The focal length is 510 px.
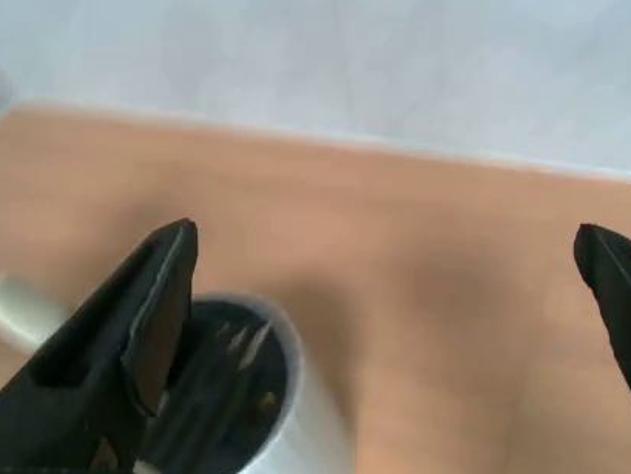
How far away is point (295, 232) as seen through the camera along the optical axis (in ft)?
2.35

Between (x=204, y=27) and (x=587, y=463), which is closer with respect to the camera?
(x=587, y=463)

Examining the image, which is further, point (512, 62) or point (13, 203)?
point (13, 203)

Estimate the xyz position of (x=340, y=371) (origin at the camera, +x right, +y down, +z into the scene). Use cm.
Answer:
(2.7, 14.6, 54.9)

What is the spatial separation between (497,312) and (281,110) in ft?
1.53

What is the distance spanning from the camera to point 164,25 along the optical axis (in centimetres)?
78.7

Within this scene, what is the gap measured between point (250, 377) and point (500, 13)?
0.49 m

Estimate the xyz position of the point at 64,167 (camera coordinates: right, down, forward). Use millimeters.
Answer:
(-457, -127, 957)

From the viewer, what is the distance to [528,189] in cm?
68.4

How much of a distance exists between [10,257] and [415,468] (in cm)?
68.3

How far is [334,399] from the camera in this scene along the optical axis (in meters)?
0.53

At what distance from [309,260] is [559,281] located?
0.31 metres

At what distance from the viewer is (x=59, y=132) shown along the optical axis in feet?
3.45

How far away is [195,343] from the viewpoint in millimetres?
362

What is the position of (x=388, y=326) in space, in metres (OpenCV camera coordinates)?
(0.083, 0.103, 0.576)

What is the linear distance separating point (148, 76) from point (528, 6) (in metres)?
0.62

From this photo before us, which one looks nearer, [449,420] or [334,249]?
[449,420]

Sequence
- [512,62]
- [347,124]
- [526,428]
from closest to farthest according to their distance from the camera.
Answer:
1. [526,428]
2. [512,62]
3. [347,124]

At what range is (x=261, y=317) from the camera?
36.6cm

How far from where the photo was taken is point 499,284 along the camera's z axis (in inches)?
23.05

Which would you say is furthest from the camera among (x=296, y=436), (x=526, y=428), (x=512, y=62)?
(x=512, y=62)

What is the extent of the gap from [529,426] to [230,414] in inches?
11.90

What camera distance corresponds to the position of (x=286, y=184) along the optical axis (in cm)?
79.5
